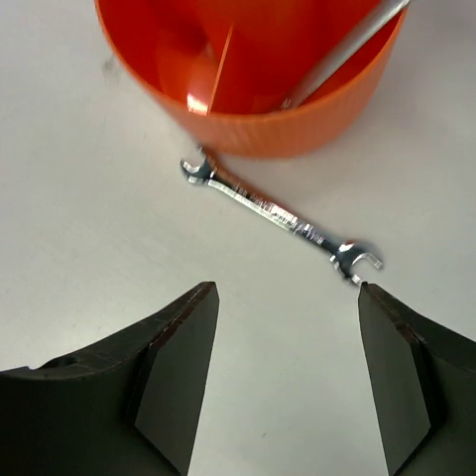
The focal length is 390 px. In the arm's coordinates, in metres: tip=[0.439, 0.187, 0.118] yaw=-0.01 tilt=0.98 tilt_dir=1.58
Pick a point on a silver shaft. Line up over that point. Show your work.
Silver shaft: pixel (344, 55)
Going straight down, the gripper lands at: (294, 288)
Gap right in the image ≈ 0.027 m
Gap up in the image ≈ 0.111 m
Image right, in the arm's axes = (cos(yaw), sin(yaw)) = (cos(-0.01), sin(-0.01)) = (1.000, -0.010)
Image up, in the arm's axes = (-sin(yaw), cos(yaw)) = (0.010, 1.000)
Move = gap right × image right + gap up × image up = 0.027 × (1.000, -0.010) + 0.111 × (0.010, 1.000) = (0.028, 0.111) m
New position = tip + move = (0.439, 0.187) + (0.028, 0.111) = (0.467, 0.298) m
Length of the move = √(0.028² + 0.111²) = 0.114 m
Lined up before the move (within 0.02 m)? 0.114 ≥ 0.02, so no
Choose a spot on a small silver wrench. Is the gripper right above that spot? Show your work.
Small silver wrench: pixel (280, 213)
Going straight down, the gripper lands at: (294, 288)
Gap right in the image ≈ -0.009 m
Gap up in the image ≈ 0.050 m
Image right, in the arm's axes = (cos(yaw), sin(yaw)) = (cos(-0.01), sin(-0.01)) = (1.000, -0.010)
Image up, in the arm's axes = (-sin(yaw), cos(yaw)) = (0.010, 1.000)
Move = gap right × image right + gap up × image up = -0.009 × (1.000, -0.010) + 0.050 × (0.010, 1.000) = (-0.008, 0.050) m
New position = tip + move = (0.439, 0.187) + (-0.008, 0.050) = (0.431, 0.237) m
Length of the move = √((-0.008)² + 0.050²) = 0.051 m
Lined up (within 0.02 m)? 0.051 ≥ 0.02, so no
